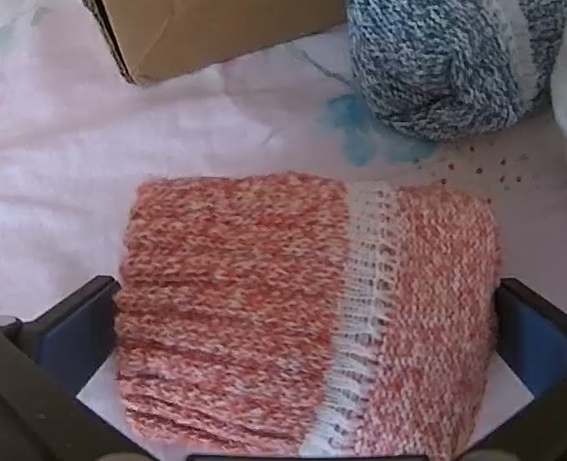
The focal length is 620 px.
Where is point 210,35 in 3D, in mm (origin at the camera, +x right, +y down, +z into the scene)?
(-21, -55, 171)

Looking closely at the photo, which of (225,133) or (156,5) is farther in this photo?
(225,133)

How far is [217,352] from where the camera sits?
0.117 meters

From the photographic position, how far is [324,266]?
0.404ft

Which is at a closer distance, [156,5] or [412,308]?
[412,308]

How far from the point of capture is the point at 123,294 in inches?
4.78

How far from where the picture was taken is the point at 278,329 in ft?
0.390

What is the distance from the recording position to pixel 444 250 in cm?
12.7

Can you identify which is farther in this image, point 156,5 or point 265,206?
point 156,5

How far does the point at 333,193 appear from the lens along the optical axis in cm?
13.1

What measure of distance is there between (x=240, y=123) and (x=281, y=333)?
3.07 inches

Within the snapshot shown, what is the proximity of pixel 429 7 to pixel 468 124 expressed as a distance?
3.2 cm

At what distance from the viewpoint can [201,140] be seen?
175 millimetres

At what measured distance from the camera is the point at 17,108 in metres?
0.183

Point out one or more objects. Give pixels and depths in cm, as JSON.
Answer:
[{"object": "red knitted sock", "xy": [306, 312], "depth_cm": 12.0}]

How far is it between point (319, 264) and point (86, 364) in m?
0.050

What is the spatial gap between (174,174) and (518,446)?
12.8cm

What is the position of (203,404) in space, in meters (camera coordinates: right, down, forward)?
(-0.016, 0.034, 0.118)
